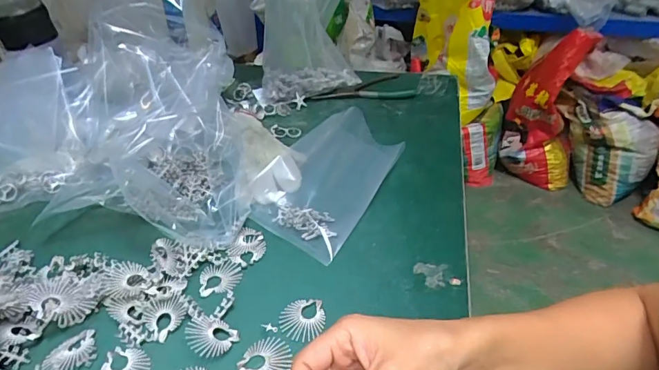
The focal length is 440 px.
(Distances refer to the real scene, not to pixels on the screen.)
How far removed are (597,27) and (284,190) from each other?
1.461 metres

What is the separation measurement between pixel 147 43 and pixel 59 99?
13.8 cm

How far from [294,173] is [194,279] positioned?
178mm

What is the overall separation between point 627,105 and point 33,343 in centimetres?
182.8

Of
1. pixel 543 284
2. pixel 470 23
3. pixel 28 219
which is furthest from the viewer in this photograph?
pixel 470 23

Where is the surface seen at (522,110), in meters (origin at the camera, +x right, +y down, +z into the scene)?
(0.718, -0.276, 1.627)

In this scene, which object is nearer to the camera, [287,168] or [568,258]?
[287,168]

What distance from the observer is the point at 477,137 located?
1.691 m

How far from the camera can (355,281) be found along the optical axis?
432 mm

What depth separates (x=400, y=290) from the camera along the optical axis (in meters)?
0.423

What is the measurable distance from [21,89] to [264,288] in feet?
1.480

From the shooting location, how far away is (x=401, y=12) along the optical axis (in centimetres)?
166.3

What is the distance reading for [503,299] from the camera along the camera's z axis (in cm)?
127.8

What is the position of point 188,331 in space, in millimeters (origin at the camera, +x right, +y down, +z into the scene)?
(-121, 126, 375)

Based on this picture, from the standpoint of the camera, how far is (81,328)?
0.398 metres

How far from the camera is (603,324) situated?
1.112 feet

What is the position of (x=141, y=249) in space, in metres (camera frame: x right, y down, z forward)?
(-0.201, 0.069, 0.469)

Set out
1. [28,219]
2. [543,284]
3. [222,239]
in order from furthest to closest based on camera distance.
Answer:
[543,284], [28,219], [222,239]

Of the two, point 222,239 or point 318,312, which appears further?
point 222,239

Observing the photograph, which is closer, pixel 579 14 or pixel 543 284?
pixel 543 284

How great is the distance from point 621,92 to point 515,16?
459 mm

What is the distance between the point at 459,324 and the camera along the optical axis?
0.291 meters

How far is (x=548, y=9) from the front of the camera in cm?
161.9
